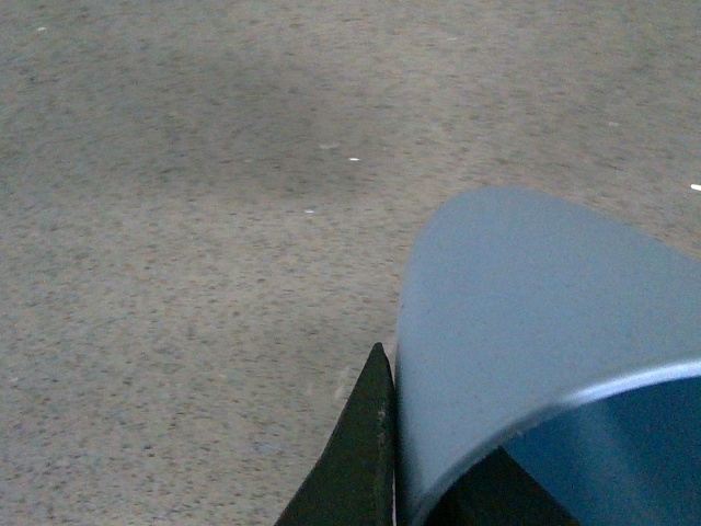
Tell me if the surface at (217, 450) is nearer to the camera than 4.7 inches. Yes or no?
no
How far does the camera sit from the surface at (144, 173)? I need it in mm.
approx. 263 millimetres
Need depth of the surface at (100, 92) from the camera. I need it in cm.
approx. 26.5 centimetres
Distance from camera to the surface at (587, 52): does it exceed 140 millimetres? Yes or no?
yes
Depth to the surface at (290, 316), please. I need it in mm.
approx. 261 millimetres
